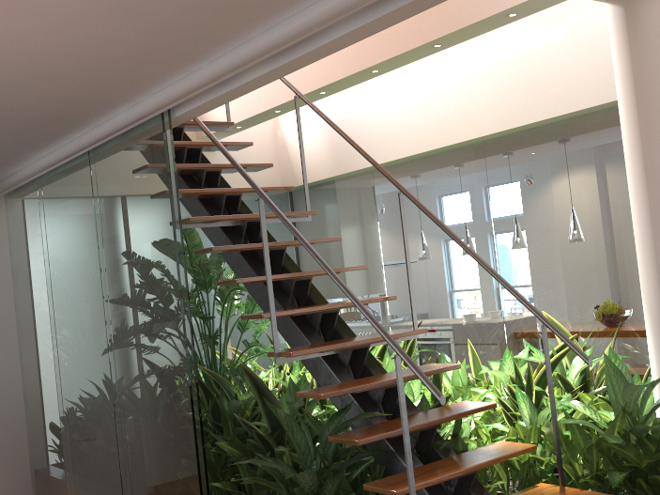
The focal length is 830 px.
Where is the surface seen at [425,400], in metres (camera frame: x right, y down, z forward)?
(0.44, 0.70, 3.79)

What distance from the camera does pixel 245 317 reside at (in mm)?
3777

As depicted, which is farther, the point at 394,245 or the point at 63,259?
the point at 394,245

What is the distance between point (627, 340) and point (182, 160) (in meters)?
2.78

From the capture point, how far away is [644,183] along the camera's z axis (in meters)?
3.47

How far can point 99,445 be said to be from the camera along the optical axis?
4.68 meters

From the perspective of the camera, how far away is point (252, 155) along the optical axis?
282 inches

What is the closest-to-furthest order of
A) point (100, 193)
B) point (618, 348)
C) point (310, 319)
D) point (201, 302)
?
point (310, 319) < point (100, 193) < point (618, 348) < point (201, 302)

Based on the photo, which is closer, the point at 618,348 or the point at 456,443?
the point at 456,443

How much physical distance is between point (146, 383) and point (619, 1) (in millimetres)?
2794

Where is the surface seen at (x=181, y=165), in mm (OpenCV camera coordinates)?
(-808, -447, 4596)

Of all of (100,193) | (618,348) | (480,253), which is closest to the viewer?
(100,193)

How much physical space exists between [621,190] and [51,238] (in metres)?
3.38

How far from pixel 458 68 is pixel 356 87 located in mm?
1107

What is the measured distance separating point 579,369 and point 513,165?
158cm

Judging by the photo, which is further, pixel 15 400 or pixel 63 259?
pixel 15 400

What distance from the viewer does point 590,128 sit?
15.8 ft

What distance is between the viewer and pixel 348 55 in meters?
5.16

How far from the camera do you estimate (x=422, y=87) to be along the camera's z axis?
5.75 meters

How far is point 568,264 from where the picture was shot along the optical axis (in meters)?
5.02

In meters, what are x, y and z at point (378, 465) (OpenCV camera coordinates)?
(0.20, 0.91, 3.48)

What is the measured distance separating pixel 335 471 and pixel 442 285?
9.08 feet

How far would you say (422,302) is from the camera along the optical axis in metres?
6.13
